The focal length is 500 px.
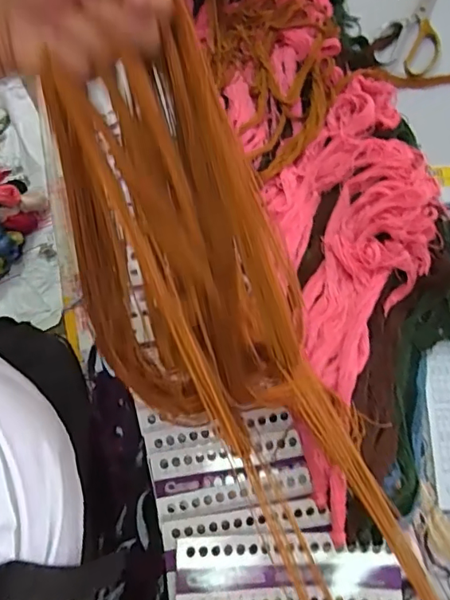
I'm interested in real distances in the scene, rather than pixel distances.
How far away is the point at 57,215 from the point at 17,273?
68.3 centimetres

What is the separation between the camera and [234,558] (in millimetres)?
574

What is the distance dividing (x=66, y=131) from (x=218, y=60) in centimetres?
48.3

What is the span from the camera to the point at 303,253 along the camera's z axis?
64.0cm

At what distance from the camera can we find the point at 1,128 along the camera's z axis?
4.530 feet

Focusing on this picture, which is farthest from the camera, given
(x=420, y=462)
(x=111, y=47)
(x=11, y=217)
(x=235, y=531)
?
(x=11, y=217)

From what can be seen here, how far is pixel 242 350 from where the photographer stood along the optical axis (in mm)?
415

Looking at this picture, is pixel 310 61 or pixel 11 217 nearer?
pixel 310 61

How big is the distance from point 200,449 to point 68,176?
35.5 centimetres

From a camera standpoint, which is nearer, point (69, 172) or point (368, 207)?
point (69, 172)

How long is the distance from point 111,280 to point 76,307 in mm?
313

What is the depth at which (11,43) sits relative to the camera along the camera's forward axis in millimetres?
305

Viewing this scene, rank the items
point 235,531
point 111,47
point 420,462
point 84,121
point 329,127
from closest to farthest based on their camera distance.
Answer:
point 111,47, point 84,121, point 235,531, point 420,462, point 329,127

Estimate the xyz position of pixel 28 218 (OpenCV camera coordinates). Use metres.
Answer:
(-0.518, -0.217, 1.299)

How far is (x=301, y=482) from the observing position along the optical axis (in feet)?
1.924

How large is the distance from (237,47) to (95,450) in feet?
2.012

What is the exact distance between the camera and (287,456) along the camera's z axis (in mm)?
592

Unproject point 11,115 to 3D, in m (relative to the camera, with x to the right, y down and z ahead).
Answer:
(-0.620, -0.535, 1.396)

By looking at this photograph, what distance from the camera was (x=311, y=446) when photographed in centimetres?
57.9

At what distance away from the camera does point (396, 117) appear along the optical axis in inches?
27.78

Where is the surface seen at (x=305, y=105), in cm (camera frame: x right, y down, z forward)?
(12.0, -29.1, 71.5)

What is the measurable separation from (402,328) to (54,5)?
0.540 meters

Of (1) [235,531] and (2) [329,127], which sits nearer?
(1) [235,531]
